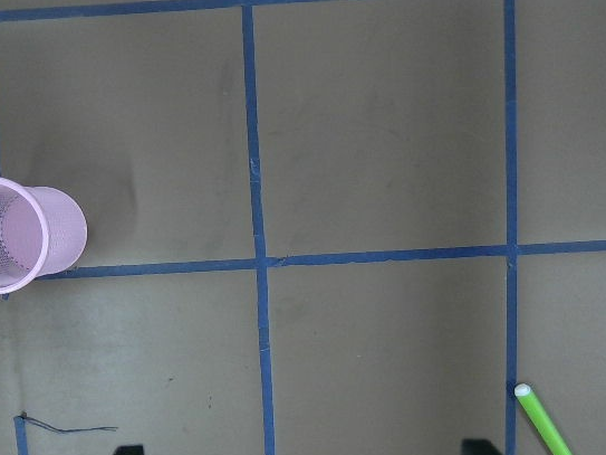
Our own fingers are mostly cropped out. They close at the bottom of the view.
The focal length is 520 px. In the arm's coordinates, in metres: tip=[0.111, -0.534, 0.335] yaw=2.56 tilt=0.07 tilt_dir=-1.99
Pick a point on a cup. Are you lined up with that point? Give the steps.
Cup: at (7, 231)
Where the gripper would land: (278, 309)
Error right in the picture ≈ -0.256 m
Error up in the picture ≈ 0.080 m
Picture right, in the arm's axes = (cos(yaw), sin(yaw)) = (cos(2.56), sin(2.56)) = (-0.836, 0.549)
Picture up, in the arm's axes = (-sin(yaw), cos(yaw)) = (-0.549, -0.836)
Move = error right × picture right + error up × picture up = -0.256 × (-0.836, 0.549) + 0.080 × (-0.549, -0.836) = (0.170, -0.207) m
New position = tip + move = (0.111, -0.534) + (0.170, -0.207) = (0.281, -0.741) m
Distance to move = √(0.170² + (-0.207)²) = 0.268 m
Lined up (within 0.02 m)? 0.268 ≥ 0.02, so no
